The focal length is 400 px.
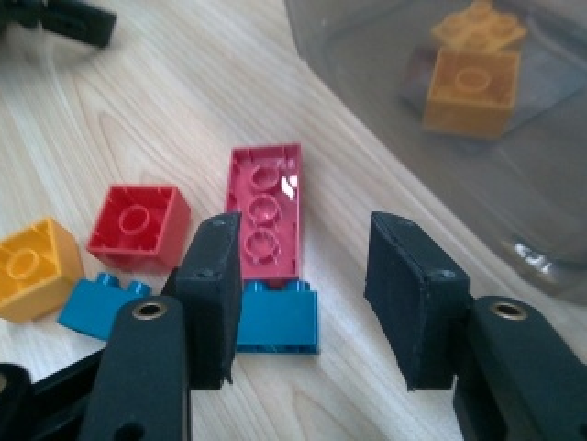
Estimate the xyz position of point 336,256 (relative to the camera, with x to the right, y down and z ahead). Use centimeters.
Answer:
(1.7, 1.5, 16.4)

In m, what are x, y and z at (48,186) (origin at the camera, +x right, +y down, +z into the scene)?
(-0.130, -0.018, 0.204)

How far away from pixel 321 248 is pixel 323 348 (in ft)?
0.132

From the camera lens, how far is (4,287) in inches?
6.09

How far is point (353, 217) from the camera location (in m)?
0.172

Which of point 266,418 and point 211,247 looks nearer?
point 211,247

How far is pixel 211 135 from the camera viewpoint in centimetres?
20.6

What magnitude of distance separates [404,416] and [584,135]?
142 mm

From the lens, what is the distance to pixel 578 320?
5.58 inches

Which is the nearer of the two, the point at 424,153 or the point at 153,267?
the point at 153,267

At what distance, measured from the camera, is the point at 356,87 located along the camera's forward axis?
20.9 cm

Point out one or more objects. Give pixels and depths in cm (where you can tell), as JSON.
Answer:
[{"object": "clear brown bin", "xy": [545, 201]}, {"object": "orange brick", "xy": [472, 87], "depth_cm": 16.8}, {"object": "blue brick", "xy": [279, 318], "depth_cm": 13.9}, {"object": "small red brick", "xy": [140, 225], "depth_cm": 16.6}, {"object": "long red brick", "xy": [266, 208], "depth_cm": 16.8}]

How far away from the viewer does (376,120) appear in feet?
0.645

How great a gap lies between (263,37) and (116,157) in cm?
11.3

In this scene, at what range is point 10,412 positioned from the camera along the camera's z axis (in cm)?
4.8

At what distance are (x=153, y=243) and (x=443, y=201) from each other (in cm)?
12.2

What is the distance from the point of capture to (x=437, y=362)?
0.075 meters

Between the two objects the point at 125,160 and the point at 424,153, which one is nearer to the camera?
the point at 424,153
